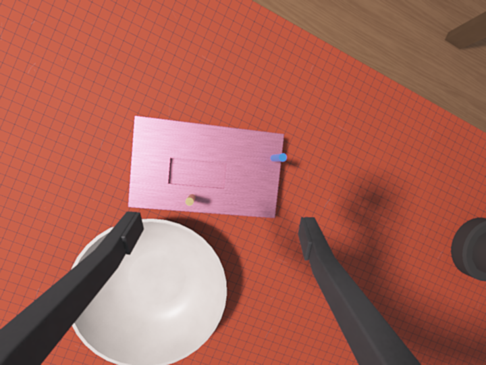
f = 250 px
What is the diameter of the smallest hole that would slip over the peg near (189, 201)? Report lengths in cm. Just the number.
0.8
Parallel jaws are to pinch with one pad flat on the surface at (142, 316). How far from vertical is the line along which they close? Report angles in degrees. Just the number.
32
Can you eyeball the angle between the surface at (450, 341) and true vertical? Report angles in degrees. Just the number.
90
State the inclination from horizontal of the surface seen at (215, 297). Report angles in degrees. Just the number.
57
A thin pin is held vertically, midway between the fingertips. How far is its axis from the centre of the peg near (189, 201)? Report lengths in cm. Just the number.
2.9
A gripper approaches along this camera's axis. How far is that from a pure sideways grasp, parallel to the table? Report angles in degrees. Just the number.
82
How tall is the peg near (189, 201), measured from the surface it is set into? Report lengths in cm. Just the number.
3.3
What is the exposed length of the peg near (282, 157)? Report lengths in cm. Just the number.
3.8
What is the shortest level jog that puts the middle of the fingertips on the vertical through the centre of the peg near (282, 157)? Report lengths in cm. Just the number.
7.8
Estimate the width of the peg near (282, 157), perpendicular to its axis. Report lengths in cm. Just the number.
0.8
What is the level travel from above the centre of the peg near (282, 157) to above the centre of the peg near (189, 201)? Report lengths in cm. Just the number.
10.8
